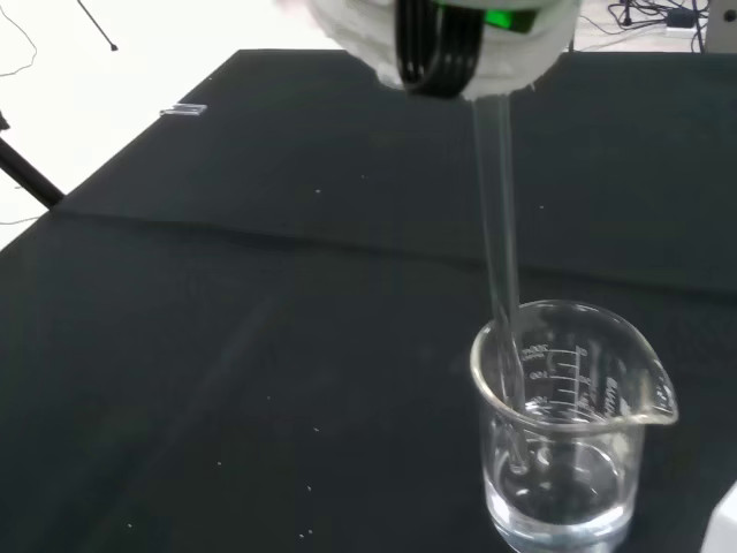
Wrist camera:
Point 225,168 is 0.0 cm above the tabletop.
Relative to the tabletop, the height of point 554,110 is 0.0 cm.
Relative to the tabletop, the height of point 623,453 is 4.6 cm.
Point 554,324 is 9.0 cm above the tabletop.
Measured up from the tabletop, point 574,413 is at 3.8 cm.
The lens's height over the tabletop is 30.0 cm.
